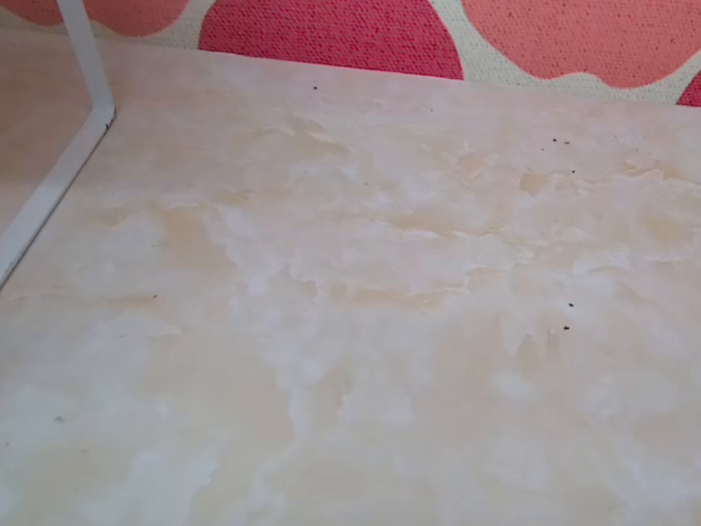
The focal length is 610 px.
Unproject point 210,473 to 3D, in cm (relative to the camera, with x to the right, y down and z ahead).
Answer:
(-4.4, 6.5, 20.6)

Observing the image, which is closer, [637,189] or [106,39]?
[637,189]

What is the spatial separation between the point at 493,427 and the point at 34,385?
0.164 m

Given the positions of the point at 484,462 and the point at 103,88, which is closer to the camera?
the point at 484,462

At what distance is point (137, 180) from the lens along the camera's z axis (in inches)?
12.92

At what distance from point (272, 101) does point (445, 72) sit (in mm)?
127

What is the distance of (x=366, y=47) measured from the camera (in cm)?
43.4

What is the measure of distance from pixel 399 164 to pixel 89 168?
154 millimetres

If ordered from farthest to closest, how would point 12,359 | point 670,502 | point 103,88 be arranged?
point 103,88 > point 12,359 > point 670,502

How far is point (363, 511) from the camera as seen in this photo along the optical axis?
19.2 centimetres

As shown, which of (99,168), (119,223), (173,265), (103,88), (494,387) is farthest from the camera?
(103,88)

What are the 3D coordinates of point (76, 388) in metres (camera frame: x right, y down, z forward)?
(-0.094, 0.043, 0.235)

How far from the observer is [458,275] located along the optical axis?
27.1cm

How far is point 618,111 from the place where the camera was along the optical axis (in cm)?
37.7

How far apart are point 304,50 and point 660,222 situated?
10.47 inches

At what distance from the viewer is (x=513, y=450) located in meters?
0.203

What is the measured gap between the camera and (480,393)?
8.77 inches

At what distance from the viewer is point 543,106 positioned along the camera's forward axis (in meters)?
0.382

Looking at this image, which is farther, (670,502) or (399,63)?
(399,63)

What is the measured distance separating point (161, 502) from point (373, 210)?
0.161 meters

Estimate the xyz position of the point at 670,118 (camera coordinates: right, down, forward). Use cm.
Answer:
(21.0, -8.8, 37.1)

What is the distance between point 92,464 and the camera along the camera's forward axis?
0.695ft

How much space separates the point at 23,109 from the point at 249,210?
0.153m
